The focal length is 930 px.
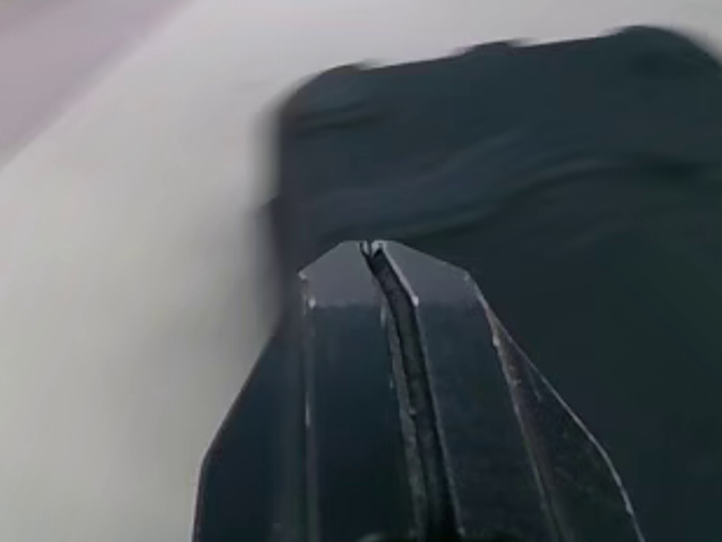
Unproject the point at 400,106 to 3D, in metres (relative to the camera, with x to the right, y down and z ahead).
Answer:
(0.011, -0.046, 0.255)

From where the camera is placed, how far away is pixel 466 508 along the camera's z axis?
0.06 m

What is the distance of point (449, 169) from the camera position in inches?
9.19

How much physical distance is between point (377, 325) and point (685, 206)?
16.4 cm

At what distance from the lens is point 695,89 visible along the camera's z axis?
0.853 ft

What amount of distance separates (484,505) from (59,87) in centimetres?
33.3

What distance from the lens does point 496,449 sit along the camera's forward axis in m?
0.07

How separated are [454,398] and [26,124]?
0.31m

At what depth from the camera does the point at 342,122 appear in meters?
0.25

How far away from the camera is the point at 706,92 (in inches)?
10.18

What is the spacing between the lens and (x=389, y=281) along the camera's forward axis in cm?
8.0

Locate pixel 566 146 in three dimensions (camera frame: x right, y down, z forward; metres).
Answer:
(0.051, -0.032, 0.235)

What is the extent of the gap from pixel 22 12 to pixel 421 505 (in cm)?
41.3

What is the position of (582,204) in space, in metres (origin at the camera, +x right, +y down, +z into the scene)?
(0.052, -0.016, 0.221)

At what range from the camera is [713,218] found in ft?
0.70

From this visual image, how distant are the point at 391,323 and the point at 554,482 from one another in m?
0.02

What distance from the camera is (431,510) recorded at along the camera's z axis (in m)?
0.06
